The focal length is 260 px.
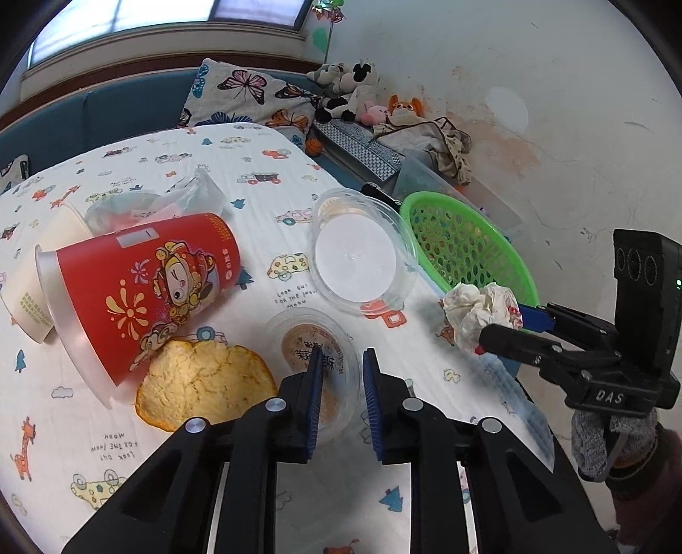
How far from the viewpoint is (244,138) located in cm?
35.9

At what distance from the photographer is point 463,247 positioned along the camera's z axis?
464 millimetres

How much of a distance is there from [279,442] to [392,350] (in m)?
0.138

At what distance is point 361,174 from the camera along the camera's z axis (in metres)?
1.039

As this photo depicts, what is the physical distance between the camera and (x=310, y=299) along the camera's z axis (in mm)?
198

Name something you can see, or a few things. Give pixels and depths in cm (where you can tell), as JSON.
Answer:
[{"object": "stained white wall", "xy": [533, 127], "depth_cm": 60.1}, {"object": "small clear lidded cup", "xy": [310, 342]}]

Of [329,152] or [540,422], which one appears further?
[329,152]

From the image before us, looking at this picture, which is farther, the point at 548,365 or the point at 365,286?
the point at 365,286

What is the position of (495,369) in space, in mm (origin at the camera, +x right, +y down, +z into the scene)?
(150, 76, 213)

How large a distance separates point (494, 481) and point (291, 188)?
316 millimetres

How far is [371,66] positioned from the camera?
898 millimetres

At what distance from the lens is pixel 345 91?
0.997 meters

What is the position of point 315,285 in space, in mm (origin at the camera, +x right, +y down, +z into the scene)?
(-20, -4, 209)

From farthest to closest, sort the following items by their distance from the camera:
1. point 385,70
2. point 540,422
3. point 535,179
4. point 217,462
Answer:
1. point 385,70
2. point 535,179
3. point 540,422
4. point 217,462

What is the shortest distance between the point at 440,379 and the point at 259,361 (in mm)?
138

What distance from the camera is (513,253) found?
0.396 metres

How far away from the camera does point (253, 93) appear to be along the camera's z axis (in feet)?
2.625

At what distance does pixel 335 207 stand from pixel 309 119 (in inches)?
43.52
